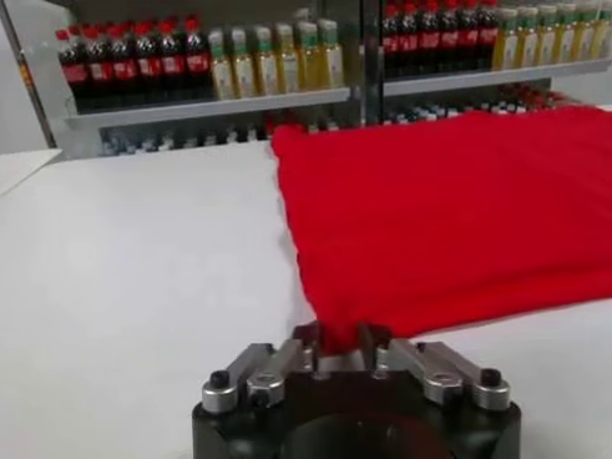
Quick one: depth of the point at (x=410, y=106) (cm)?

Roughly 162.8 centimeters from the viewpoint.

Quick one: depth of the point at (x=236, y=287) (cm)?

Roughly 31.0 centimeters from the viewpoint.

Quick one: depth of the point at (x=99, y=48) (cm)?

Roughly 123.3 centimeters from the viewpoint.

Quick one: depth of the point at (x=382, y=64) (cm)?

Roughly 127.0 centimeters from the viewpoint.

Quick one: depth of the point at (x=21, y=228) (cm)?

Roughly 42.6 centimeters from the viewpoint.

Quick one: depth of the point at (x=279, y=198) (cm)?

Roughly 43.7 centimeters from the viewpoint.

